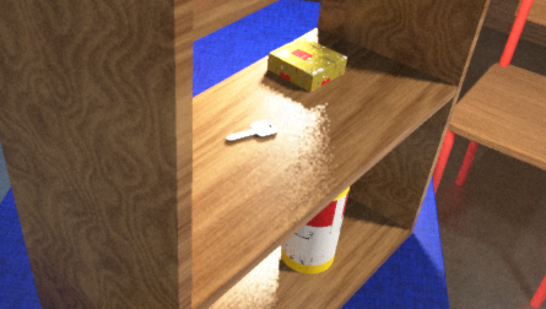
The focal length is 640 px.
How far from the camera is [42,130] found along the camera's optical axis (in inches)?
16.77

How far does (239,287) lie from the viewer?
2.430 feet

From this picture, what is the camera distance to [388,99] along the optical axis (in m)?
0.679

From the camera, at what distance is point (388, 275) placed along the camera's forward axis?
79.5 centimetres

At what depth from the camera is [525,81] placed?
74.72 inches

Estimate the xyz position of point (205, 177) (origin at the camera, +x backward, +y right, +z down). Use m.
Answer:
(-0.554, -0.059, 0.020)

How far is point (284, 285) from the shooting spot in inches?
29.52

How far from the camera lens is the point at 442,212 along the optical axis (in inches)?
83.16

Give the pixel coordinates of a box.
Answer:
(307, 63)

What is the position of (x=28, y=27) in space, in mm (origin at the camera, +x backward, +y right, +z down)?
(-376, -144, -74)

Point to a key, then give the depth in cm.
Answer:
[258,130], 61.0 cm

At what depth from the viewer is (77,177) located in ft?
1.392
